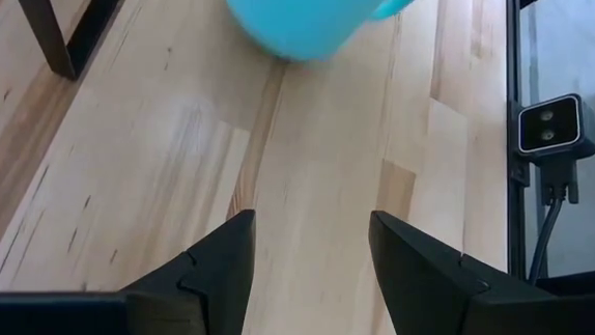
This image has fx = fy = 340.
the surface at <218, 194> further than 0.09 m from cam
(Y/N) Y
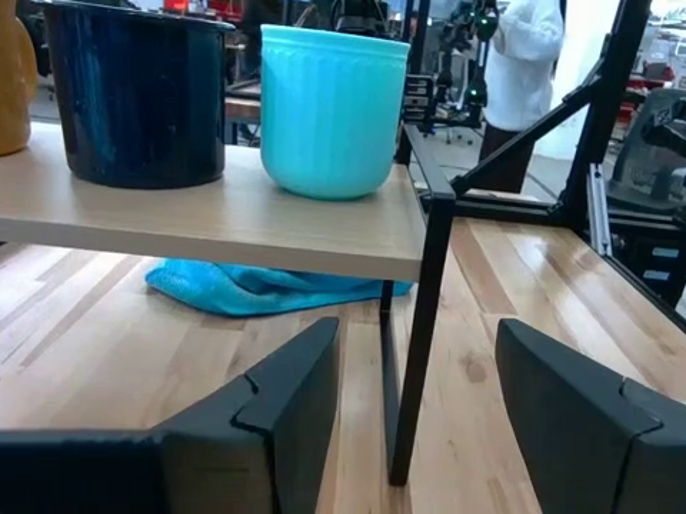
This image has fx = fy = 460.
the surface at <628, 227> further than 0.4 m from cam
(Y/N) Y
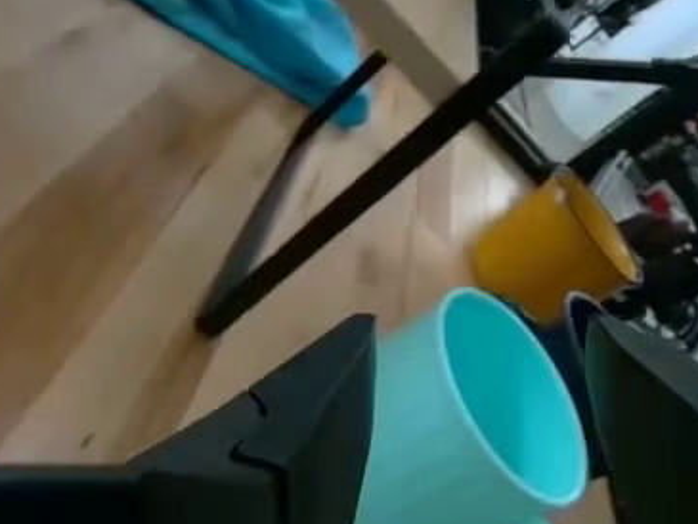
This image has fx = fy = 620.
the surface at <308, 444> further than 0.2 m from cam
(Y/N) N
